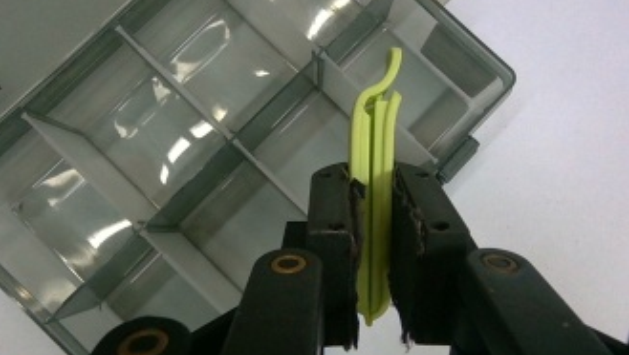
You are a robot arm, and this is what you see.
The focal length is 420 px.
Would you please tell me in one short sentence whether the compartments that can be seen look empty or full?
The visible compartments look empty.

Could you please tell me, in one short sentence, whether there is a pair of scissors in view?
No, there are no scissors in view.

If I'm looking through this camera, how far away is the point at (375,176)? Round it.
4 inches

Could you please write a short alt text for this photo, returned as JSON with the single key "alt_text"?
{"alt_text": "A black robotic gripper holds a slim yellow-green item above a clear plastic box divided into compartments on a pale surface."}

